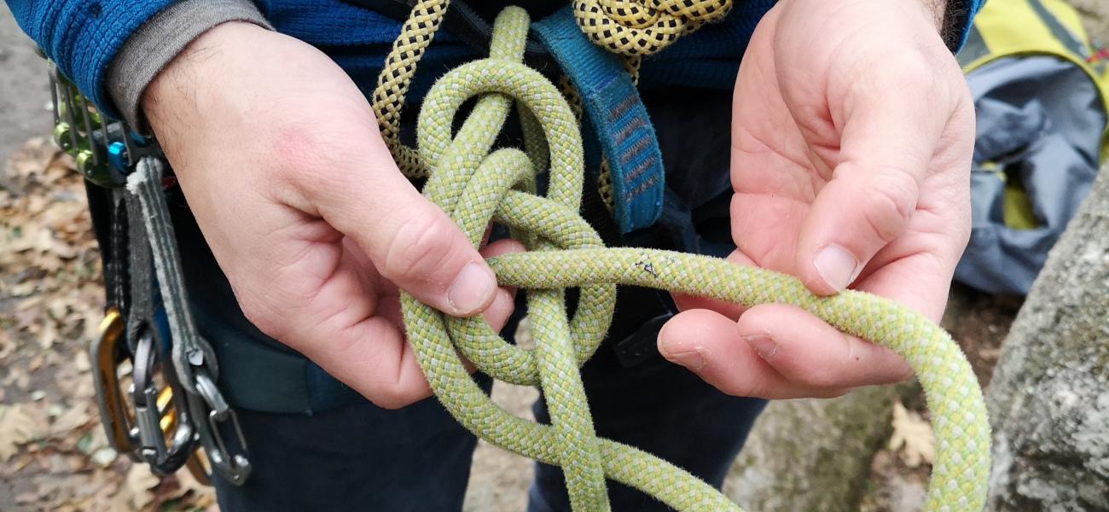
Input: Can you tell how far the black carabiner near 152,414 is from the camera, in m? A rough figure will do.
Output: 0.47 metres
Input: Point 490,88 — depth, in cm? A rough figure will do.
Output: 39 centimetres
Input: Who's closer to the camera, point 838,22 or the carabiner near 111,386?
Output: point 838,22
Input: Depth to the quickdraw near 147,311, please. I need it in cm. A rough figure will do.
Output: 45 centimetres
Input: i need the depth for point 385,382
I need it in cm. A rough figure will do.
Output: 38 centimetres
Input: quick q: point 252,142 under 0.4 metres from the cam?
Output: yes
